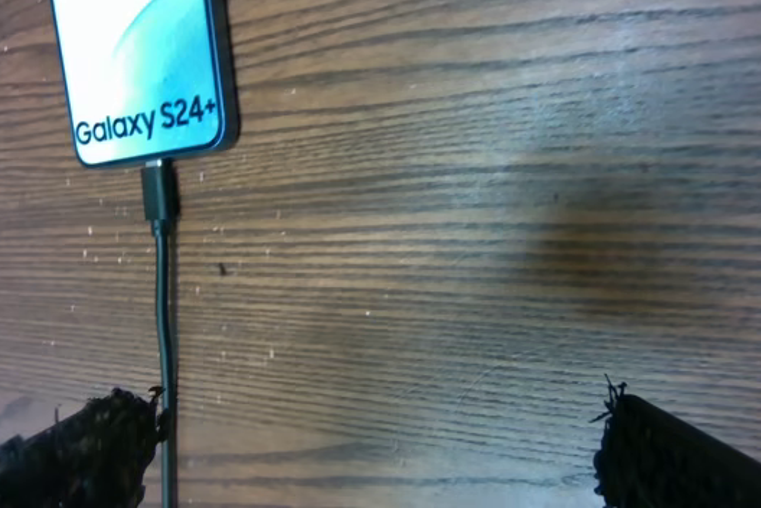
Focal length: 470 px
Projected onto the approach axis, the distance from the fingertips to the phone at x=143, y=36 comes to 11 cm.
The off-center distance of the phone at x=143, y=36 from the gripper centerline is 9 cm left.
